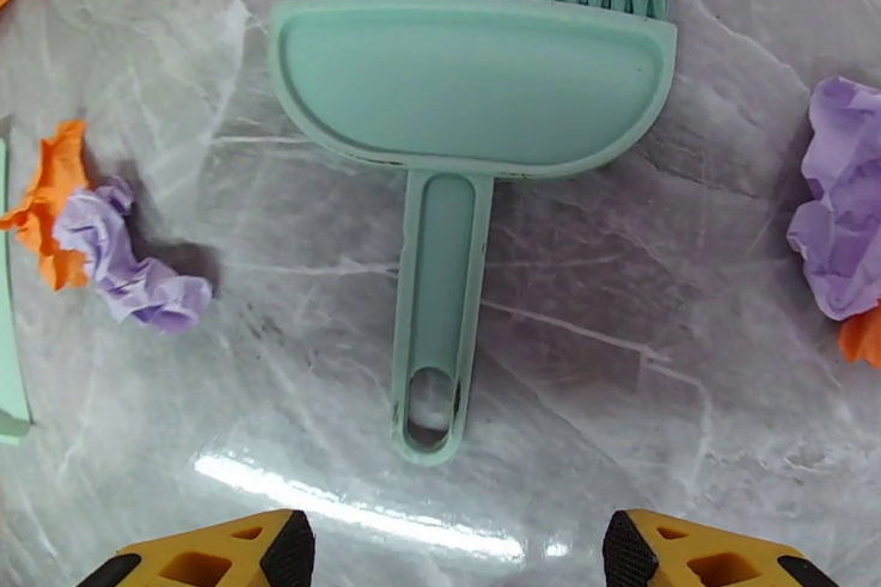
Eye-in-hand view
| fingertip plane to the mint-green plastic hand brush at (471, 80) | 8.9 cm |
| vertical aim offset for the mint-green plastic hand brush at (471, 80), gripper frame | 7.4 cm up |
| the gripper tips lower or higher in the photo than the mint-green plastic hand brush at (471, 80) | lower |
